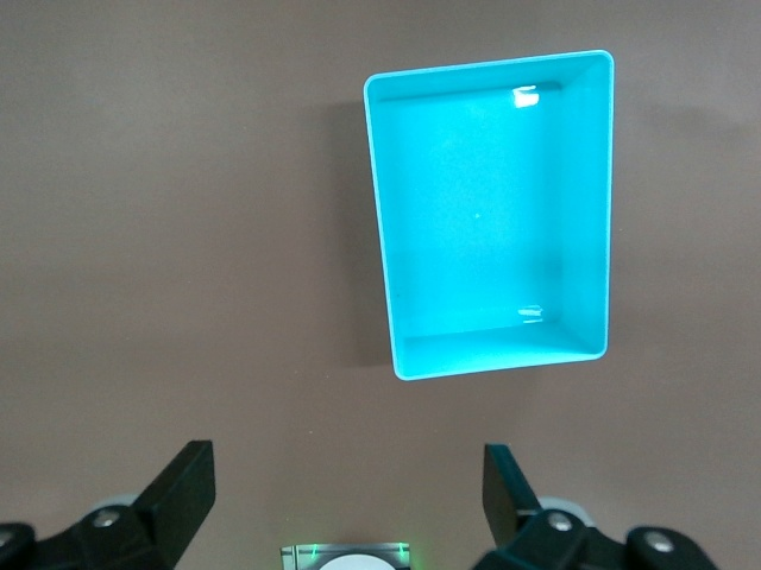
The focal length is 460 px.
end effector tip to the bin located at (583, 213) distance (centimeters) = 44.7
